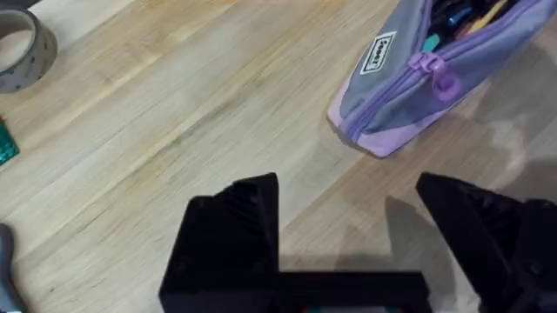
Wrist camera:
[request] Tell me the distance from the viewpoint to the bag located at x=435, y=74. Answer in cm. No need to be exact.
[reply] The depth is 21 centimeters.
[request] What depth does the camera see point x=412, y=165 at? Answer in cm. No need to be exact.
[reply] 29 centimeters or so.
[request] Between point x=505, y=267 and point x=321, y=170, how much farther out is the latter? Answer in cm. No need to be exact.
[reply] Depth difference is 15 centimeters.
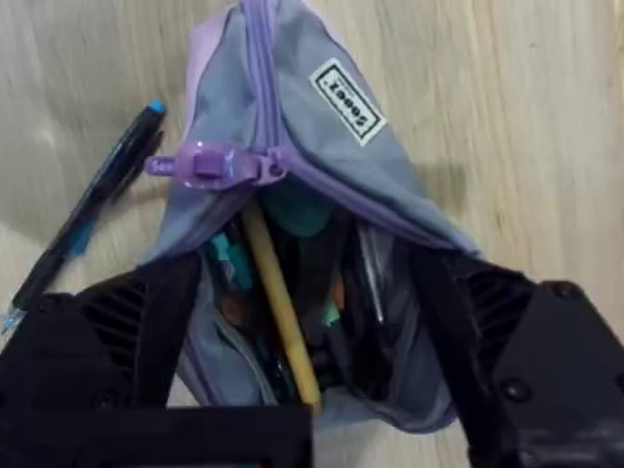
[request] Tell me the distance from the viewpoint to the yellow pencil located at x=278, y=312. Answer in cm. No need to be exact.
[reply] The depth is 23 centimeters.
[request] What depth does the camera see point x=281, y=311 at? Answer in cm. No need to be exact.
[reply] 23 centimeters or so.
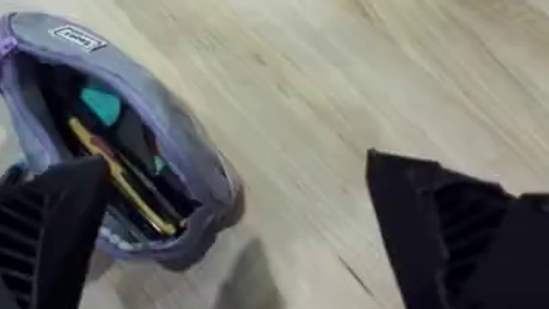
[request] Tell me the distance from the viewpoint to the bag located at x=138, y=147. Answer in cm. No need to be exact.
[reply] The depth is 39 centimeters.
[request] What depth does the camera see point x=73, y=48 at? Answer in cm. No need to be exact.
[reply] 37 centimeters or so.
